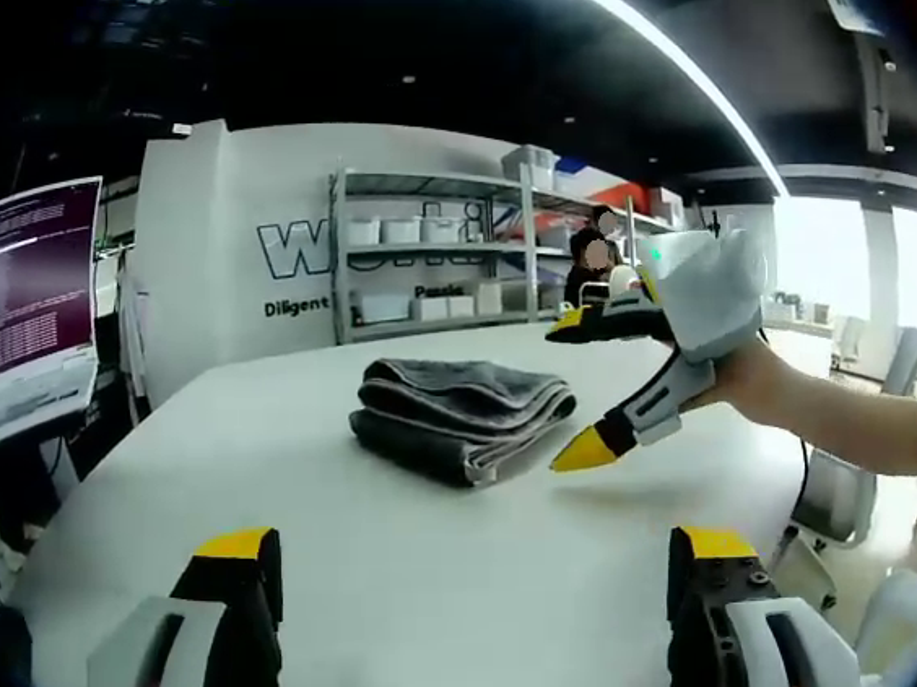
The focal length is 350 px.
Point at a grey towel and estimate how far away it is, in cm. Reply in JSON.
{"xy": [459, 414], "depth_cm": 27.4}
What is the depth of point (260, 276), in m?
2.246
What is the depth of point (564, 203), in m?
3.104
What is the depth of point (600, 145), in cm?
320.3
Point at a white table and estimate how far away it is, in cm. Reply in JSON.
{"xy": [434, 611], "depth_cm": 14.3}
